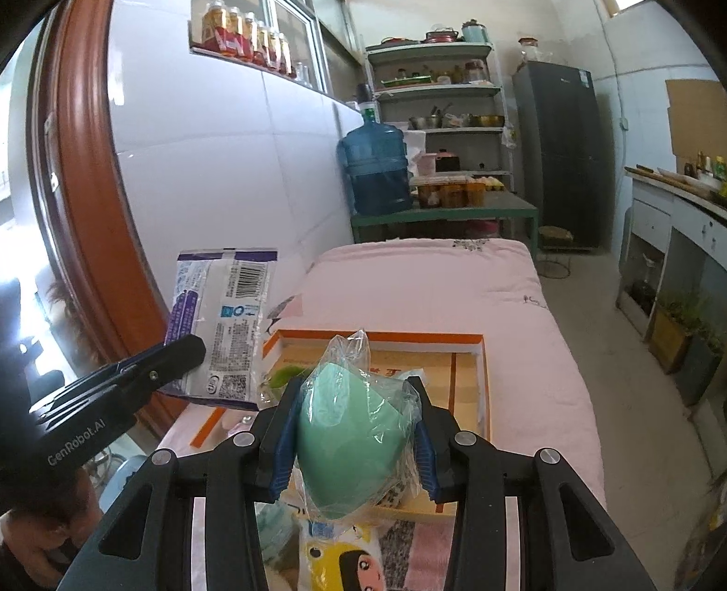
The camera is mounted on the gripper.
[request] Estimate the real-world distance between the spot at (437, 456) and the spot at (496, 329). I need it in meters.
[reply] Looks like 0.370 m.
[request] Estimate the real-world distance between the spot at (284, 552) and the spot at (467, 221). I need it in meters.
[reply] Looks like 1.819 m.
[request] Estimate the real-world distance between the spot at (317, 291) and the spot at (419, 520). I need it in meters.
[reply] Looks like 0.490 m.
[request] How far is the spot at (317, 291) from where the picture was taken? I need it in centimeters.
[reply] About 60.4 cm.
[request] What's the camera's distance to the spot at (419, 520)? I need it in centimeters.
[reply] Close to 17.6 cm.
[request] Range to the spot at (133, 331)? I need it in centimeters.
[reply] Looks like 27.7 cm.
